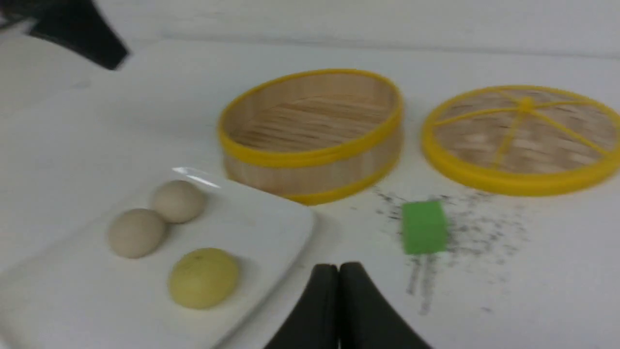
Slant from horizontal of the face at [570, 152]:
14 deg
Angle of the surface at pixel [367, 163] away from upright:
2 deg
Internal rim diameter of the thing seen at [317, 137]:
215 mm
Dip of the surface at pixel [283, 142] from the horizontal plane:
1 deg
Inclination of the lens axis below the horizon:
34 deg
